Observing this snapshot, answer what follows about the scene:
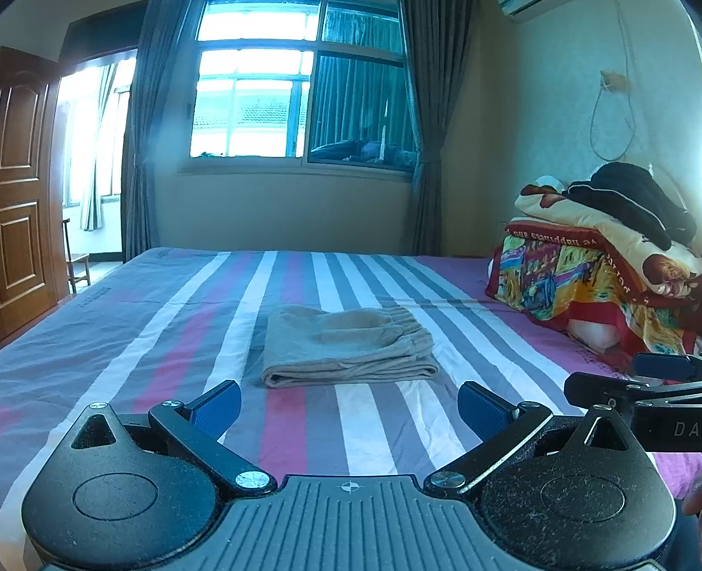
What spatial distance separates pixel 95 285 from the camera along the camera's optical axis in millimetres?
787

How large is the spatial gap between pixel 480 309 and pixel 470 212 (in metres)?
1.557

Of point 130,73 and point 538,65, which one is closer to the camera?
point 538,65

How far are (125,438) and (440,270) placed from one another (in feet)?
4.247

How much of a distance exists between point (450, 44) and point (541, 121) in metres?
0.941

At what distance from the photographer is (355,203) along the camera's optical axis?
2103 millimetres

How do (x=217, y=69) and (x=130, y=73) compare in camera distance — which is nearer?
(x=217, y=69)

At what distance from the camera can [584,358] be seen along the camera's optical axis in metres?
0.627

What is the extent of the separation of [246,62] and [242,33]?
0.260 m

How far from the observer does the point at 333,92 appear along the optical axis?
6.860 feet

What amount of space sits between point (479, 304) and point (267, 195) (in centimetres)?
148.7

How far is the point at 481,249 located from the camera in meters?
2.152

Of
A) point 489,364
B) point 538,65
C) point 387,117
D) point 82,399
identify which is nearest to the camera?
point 82,399

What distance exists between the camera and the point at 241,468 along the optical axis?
0.062m

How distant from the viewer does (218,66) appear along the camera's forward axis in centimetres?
176.7

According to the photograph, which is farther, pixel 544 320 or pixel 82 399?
pixel 544 320

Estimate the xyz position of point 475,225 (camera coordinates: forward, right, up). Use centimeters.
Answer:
(222.0, 87.7, 43.2)

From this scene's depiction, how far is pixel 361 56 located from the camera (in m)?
1.914

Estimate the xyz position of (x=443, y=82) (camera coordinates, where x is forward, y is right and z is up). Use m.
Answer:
(1.927, 0.632, 1.409)

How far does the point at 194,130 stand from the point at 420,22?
1713 millimetres

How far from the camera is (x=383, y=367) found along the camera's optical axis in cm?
51.8

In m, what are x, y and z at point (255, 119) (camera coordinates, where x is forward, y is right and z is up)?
(1.977, -0.633, 1.117)

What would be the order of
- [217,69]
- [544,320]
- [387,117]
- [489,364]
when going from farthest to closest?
[387,117] > [217,69] > [544,320] > [489,364]
